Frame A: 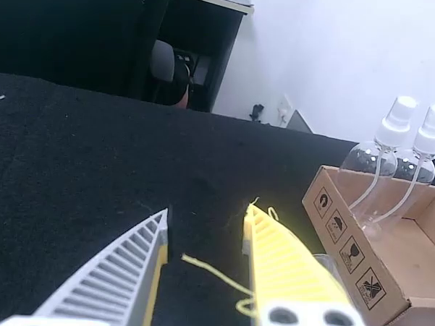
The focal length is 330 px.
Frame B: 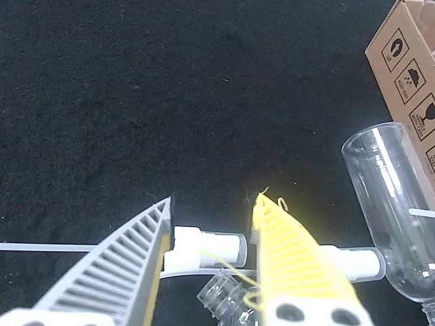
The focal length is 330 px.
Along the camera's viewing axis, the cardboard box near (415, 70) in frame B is 1.0 feet out.
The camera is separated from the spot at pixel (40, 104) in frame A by 1.5 feet.
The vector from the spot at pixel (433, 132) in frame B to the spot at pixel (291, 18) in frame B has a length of 0.7 feet.
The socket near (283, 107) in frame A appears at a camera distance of 5.6 feet.
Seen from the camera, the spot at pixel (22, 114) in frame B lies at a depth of 0.9 feet.
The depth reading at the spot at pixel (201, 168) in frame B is 0.9 feet.
